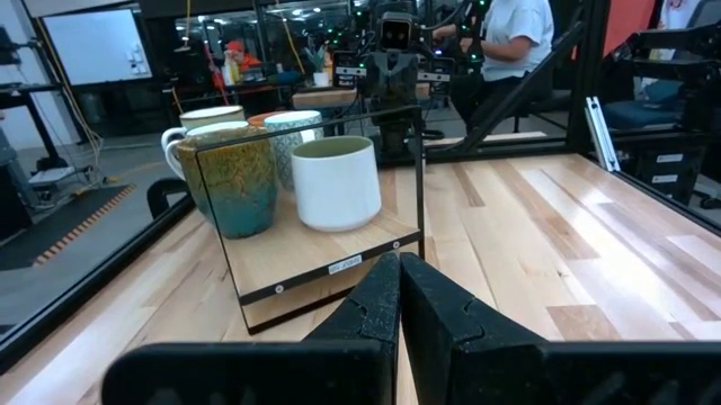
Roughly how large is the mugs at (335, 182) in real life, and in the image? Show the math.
Real span ≈ 11.4 cm
Edges: (329, 137), (343, 230)
Span in the image = sqrt((343 - 329)^2 + (230 - 137)^2) = 94 px
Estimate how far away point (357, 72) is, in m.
0.549
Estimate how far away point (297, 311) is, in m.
0.361
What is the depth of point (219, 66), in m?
4.361
